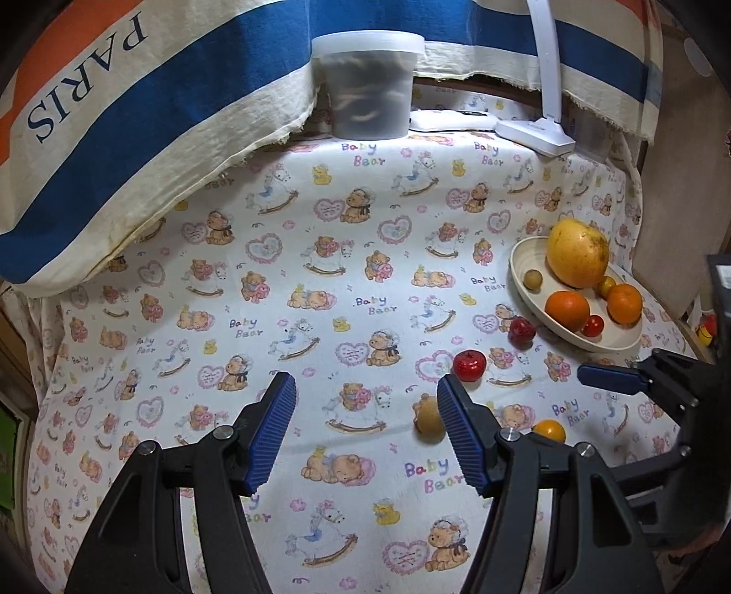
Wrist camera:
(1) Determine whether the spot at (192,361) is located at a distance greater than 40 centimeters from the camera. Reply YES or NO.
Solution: NO
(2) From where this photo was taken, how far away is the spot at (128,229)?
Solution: 15.6 centimeters
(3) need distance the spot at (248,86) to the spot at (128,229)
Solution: 14.0 centimeters
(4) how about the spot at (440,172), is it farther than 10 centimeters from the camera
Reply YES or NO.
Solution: YES
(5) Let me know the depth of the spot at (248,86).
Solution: 13.4 centimeters
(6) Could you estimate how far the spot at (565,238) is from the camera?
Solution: 25.4 centimeters
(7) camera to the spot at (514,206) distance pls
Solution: 28.6 centimeters
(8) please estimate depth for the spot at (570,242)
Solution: 24.9 centimeters
